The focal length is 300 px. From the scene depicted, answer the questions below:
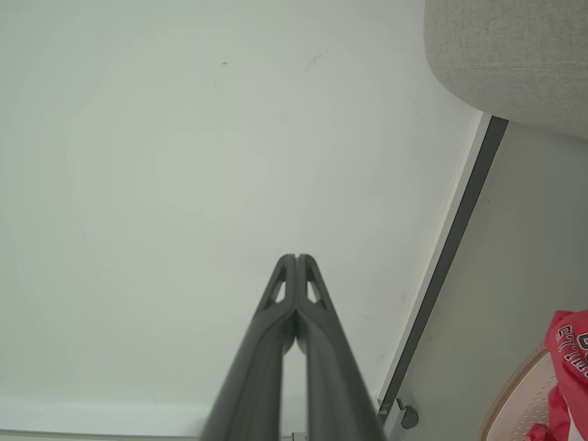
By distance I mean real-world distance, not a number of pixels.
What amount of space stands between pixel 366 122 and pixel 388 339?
25.77 inches

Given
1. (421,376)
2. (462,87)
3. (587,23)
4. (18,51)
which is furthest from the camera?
(421,376)

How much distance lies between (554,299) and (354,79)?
1.774 feet

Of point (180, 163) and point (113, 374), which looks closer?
point (180, 163)

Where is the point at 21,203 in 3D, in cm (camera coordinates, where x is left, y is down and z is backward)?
(61.3, -3.9, -66.4)

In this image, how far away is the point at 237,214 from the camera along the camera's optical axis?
0.70 meters

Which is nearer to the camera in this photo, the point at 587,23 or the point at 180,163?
the point at 587,23

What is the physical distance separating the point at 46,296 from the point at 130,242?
1.013ft

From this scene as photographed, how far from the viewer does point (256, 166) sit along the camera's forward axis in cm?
65.5

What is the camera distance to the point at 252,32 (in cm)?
55.1

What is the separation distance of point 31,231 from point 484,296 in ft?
3.50

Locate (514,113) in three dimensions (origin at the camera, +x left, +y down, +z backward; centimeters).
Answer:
(-21.1, -10.4, -28.2)

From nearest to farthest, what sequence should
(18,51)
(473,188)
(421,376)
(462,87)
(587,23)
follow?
(587,23), (462,87), (18,51), (473,188), (421,376)

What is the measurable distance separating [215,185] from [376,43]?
1.387 feet

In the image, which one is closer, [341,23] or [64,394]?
[341,23]

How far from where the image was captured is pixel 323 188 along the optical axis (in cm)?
68.4

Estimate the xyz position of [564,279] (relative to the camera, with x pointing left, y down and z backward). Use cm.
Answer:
(-46.1, 9.9, -47.5)

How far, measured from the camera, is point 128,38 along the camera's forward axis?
546 mm

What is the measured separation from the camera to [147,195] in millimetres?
673

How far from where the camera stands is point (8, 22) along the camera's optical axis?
1.713ft

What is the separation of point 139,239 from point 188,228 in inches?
4.84

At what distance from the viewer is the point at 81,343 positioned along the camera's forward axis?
0.85 metres

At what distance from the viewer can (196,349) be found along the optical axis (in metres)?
0.88
